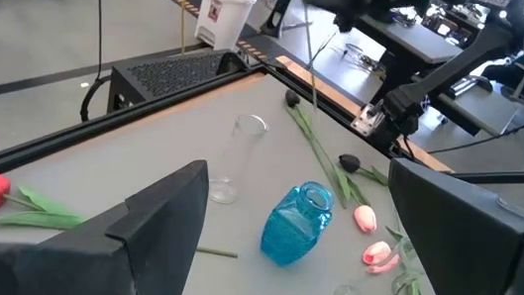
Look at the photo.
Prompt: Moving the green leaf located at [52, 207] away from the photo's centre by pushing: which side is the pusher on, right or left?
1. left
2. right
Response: 2

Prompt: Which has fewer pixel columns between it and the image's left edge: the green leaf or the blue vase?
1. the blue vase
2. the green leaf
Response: 2

